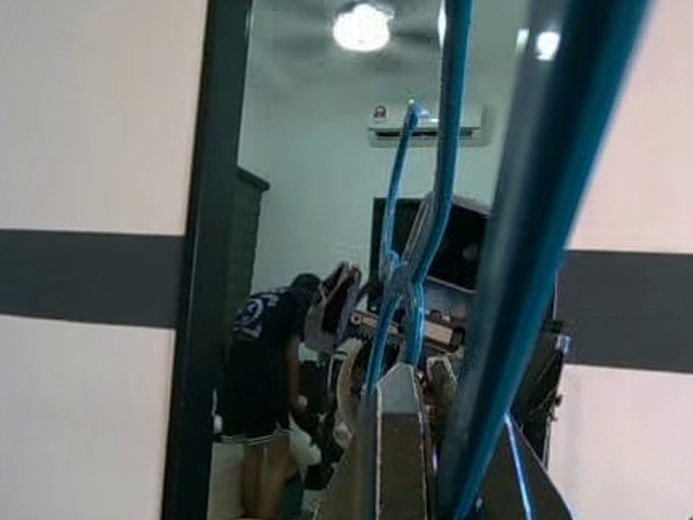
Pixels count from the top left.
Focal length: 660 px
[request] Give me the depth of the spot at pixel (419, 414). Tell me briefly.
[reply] Maybe 82 millimeters.
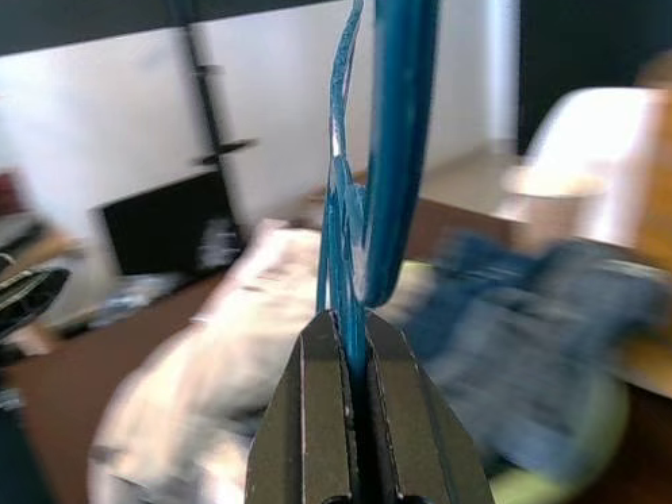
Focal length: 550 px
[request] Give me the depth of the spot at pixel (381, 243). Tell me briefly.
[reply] Maybe 66 millimeters.
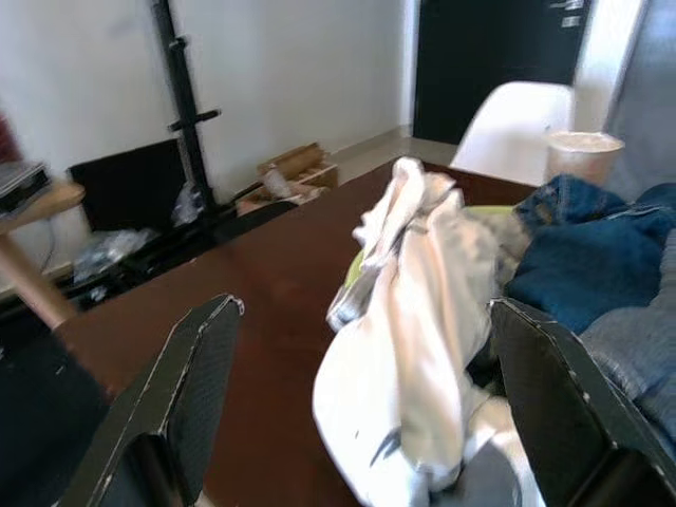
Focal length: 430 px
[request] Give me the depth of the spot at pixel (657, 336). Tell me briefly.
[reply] Maybe 191 millimeters.
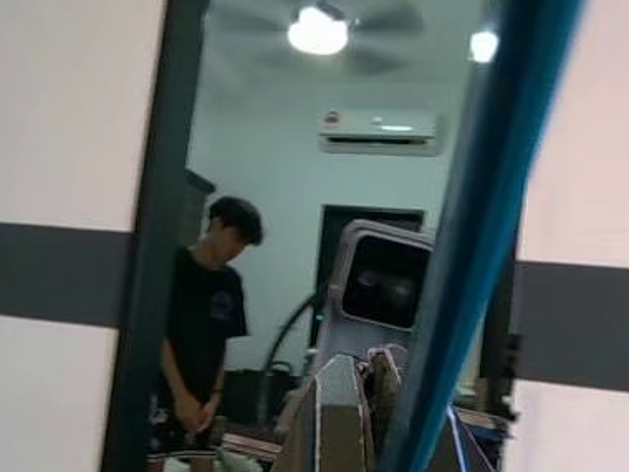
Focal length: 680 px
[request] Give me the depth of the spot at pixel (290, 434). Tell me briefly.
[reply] Maybe 81 millimeters.
